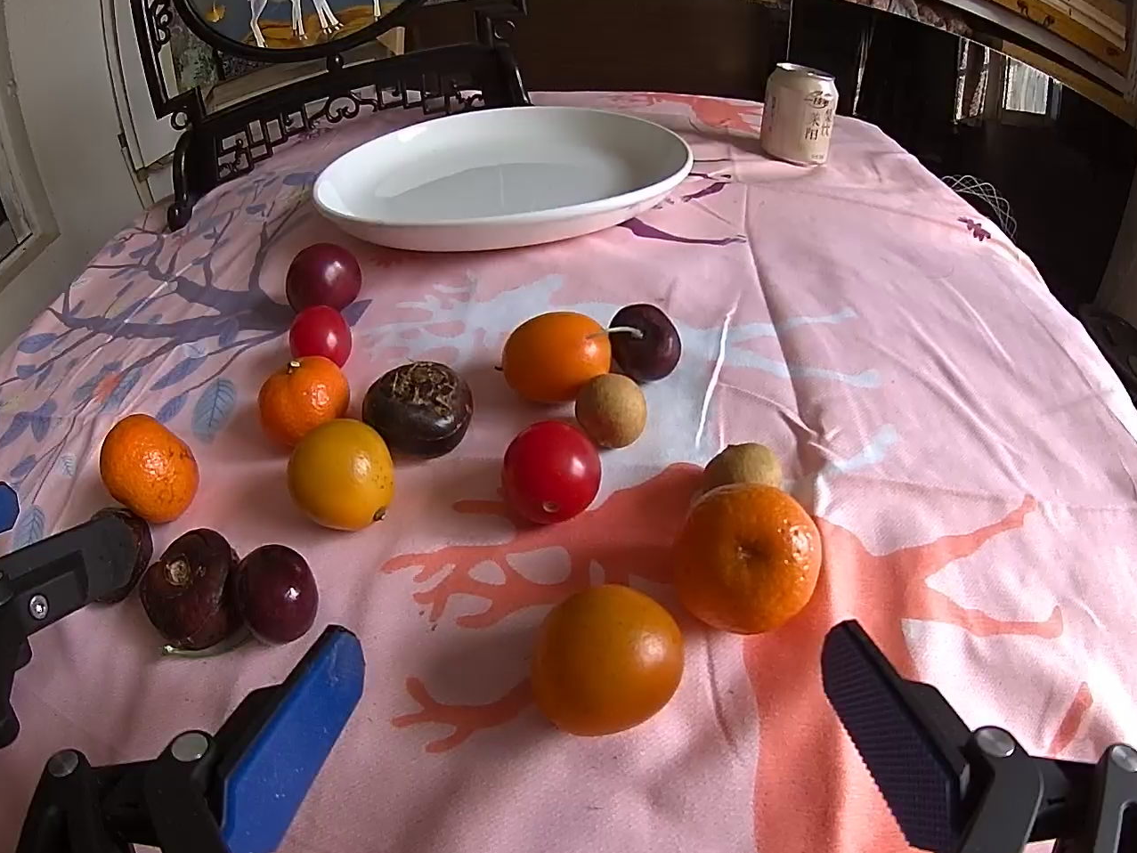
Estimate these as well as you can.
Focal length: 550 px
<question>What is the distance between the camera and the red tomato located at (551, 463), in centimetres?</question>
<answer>16.1 cm</answer>
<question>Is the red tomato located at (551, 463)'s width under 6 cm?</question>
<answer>yep</answer>
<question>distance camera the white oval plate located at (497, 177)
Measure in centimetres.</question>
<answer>35.9 cm</answer>
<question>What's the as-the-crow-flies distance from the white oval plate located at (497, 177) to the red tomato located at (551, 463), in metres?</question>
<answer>0.298 m</answer>
